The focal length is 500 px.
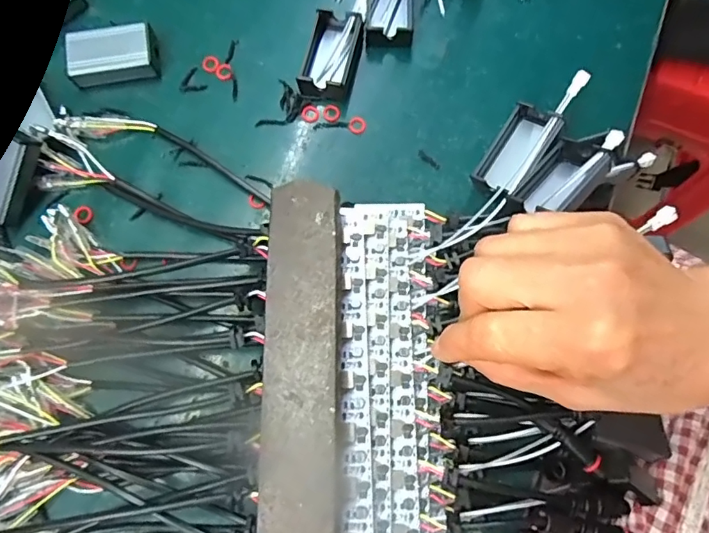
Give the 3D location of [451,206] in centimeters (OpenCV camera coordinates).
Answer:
(5.7, -3.5, 29.3)

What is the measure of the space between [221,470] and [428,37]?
282mm

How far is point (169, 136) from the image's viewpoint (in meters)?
0.298

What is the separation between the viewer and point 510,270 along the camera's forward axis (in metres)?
0.201

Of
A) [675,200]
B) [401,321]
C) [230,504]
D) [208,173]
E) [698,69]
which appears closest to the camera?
[230,504]

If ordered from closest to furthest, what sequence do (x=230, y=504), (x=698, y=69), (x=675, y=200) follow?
(x=230, y=504)
(x=698, y=69)
(x=675, y=200)

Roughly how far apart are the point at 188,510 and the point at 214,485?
0.017m

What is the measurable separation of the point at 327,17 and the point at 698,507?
362 mm

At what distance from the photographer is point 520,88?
309mm

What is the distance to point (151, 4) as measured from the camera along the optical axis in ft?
1.047

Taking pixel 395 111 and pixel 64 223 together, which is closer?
pixel 64 223

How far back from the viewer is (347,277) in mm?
255

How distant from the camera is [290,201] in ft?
0.810

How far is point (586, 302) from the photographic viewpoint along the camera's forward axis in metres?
0.182

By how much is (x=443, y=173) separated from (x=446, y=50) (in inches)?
3.33

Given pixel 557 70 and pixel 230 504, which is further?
pixel 557 70

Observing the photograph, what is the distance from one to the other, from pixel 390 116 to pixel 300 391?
0.177 metres

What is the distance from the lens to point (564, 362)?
0.186m

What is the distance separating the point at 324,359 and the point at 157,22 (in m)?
0.243

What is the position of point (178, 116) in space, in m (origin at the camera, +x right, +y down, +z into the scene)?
(-0.107, -0.091, 0.303)

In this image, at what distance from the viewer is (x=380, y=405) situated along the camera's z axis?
0.248 meters

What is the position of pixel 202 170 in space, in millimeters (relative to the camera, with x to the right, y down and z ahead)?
(-91, -57, 297)

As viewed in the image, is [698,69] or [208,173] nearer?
[208,173]
